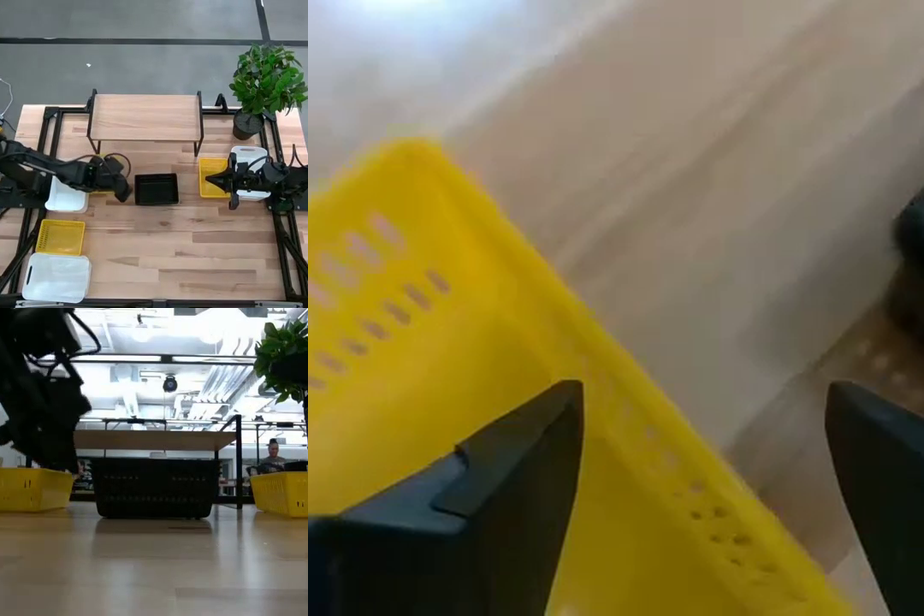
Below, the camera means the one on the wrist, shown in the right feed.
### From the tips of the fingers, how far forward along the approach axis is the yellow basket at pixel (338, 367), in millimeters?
I'd say 44 mm.

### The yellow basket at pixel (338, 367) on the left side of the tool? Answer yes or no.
yes

